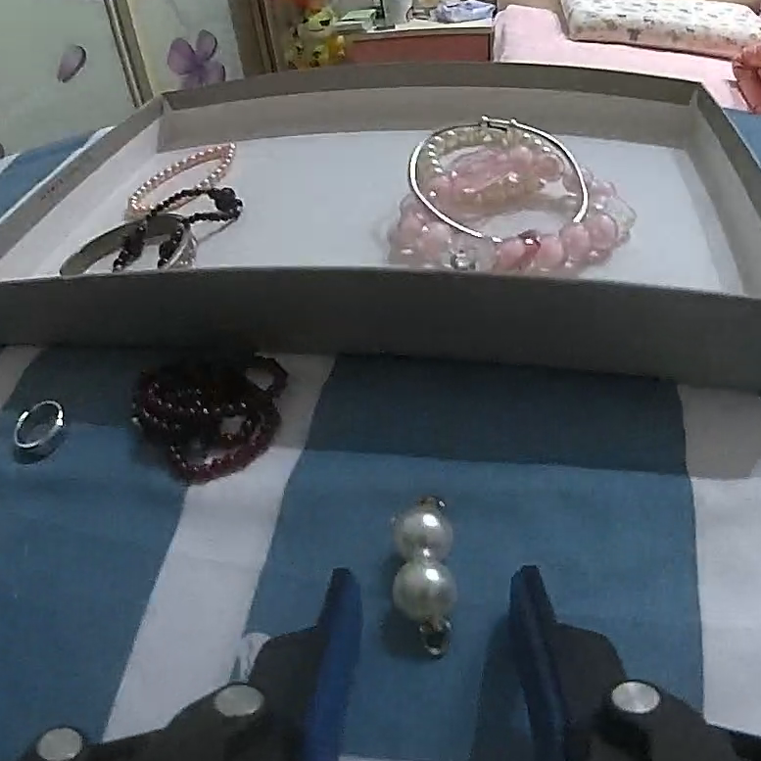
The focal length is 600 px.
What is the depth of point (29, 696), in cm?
11.6
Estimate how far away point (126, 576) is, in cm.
13.8
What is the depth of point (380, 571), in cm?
13.6
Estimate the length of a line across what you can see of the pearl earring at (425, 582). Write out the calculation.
Real size: about 3.4 cm
Edges: (425, 497), (425, 648)
Size in the image = 648 - 497 = 151 px
